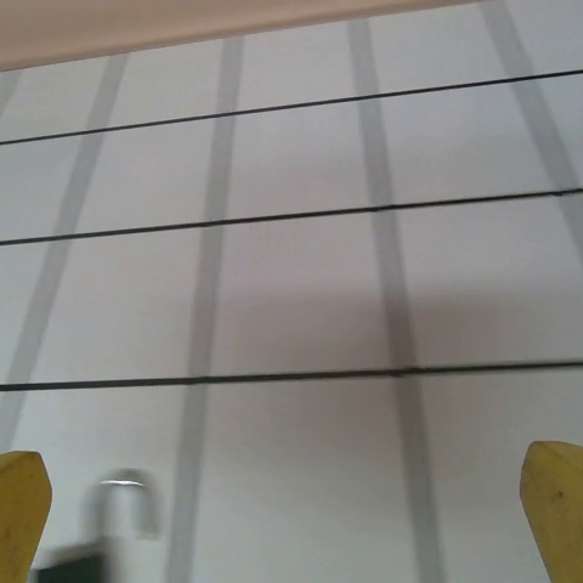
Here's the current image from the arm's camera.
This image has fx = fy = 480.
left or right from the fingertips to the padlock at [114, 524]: Left.
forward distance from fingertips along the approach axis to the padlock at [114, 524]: 74 millimeters.
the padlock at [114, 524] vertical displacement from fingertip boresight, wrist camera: Down by 109 millimeters.
